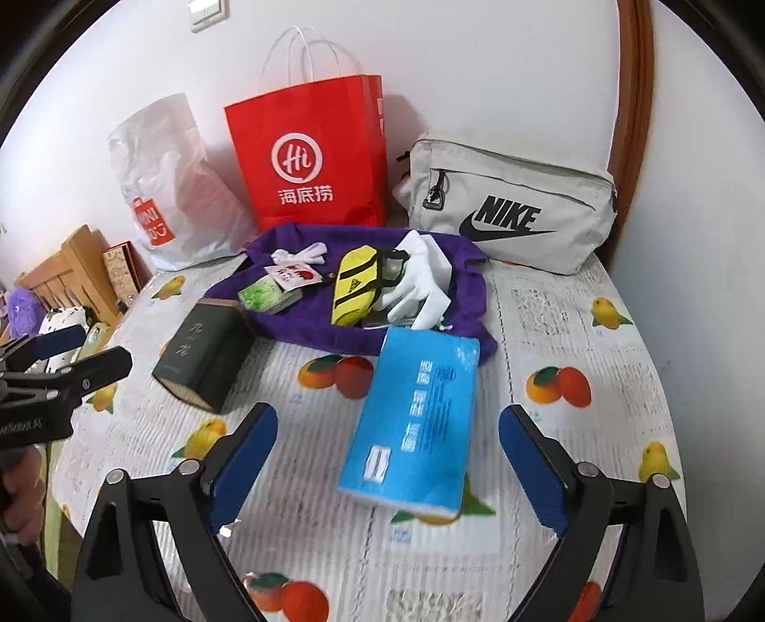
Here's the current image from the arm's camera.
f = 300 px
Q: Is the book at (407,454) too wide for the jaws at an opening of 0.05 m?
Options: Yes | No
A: Yes
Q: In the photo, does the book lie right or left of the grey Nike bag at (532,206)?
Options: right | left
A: left
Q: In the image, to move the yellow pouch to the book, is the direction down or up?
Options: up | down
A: down
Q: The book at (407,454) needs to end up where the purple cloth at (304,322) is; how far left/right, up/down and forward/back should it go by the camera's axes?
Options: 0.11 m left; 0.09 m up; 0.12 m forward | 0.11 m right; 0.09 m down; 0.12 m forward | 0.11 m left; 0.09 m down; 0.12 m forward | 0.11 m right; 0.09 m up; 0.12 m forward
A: 0.11 m left; 0.09 m up; 0.12 m forward
